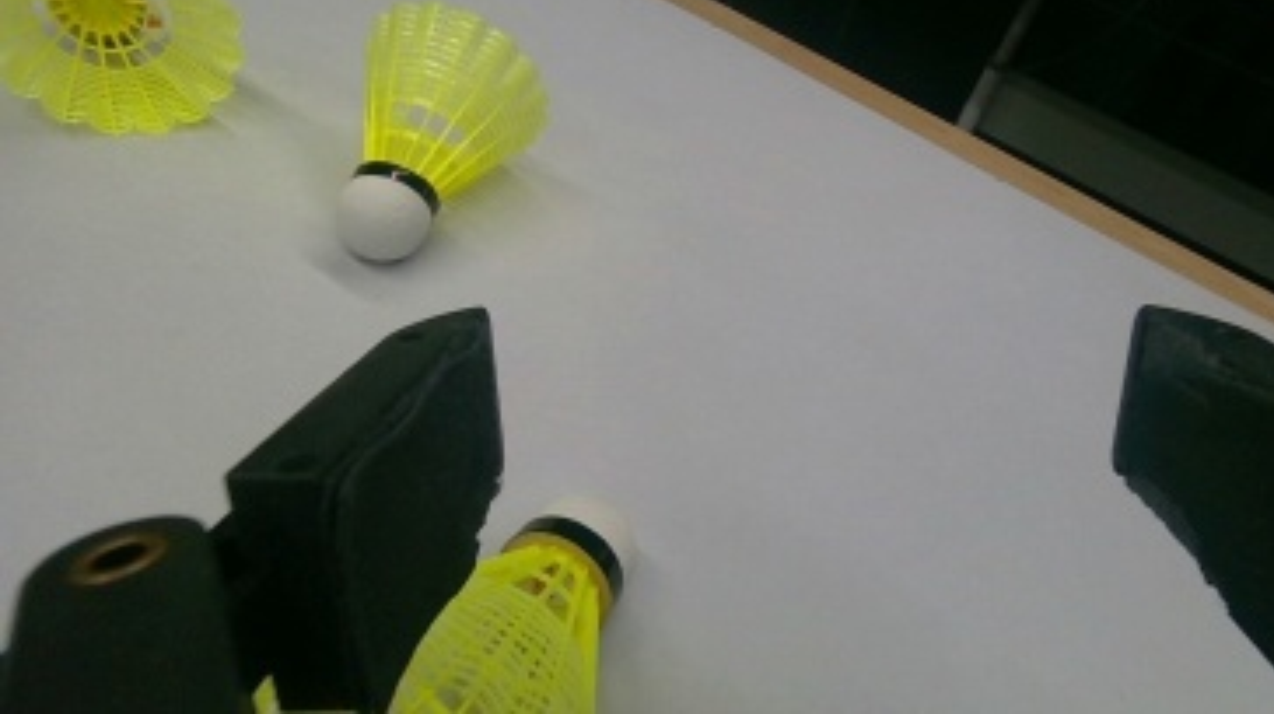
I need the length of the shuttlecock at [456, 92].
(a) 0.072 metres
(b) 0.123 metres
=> (a)
